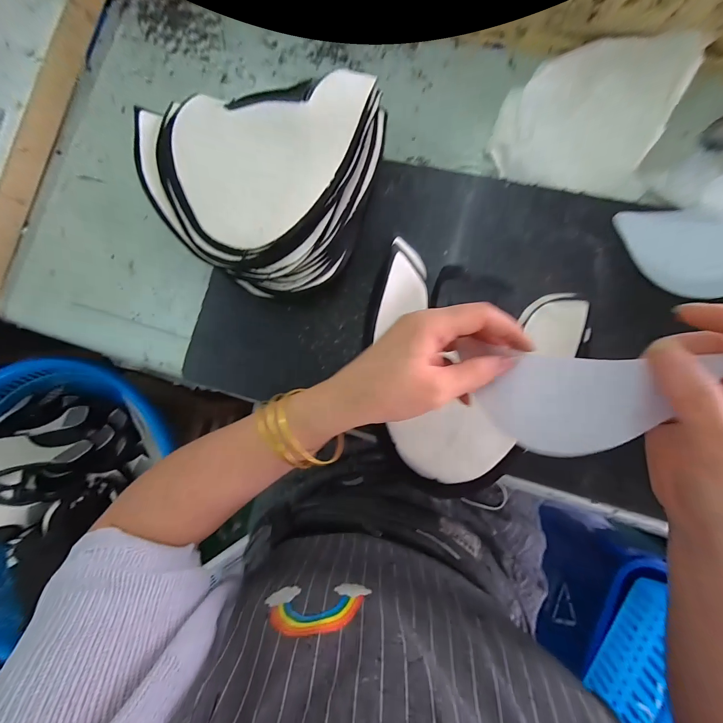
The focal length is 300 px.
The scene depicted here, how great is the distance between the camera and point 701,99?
35.4 cm

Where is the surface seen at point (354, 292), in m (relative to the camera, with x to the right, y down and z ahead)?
(-0.008, -0.075, 0.328)

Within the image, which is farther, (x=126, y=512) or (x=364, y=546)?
(x=364, y=546)

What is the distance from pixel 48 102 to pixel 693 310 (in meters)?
0.73

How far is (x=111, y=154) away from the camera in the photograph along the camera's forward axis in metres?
0.43

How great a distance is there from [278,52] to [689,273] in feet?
1.82

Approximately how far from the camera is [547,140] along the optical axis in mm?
343

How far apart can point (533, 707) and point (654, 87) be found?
56.0cm

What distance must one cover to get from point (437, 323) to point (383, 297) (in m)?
0.14

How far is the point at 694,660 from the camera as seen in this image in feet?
0.66

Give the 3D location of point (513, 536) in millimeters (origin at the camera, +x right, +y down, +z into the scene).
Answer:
(187, 214, 372)

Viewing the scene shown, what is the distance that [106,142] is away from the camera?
428 millimetres

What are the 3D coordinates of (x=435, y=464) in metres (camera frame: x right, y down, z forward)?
(0.070, 0.097, 0.286)

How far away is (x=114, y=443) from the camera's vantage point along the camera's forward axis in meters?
0.63

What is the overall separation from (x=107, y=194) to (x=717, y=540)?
68.8 centimetres

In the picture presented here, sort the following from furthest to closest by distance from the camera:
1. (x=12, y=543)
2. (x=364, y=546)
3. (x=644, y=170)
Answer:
(x=12, y=543)
(x=644, y=170)
(x=364, y=546)

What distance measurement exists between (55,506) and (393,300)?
2.328ft

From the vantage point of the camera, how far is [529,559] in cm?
37.8

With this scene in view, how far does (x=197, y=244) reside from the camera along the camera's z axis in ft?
0.94

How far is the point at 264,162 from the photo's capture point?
0.28 metres

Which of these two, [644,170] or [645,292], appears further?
[644,170]

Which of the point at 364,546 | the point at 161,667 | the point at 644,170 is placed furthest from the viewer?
the point at 644,170
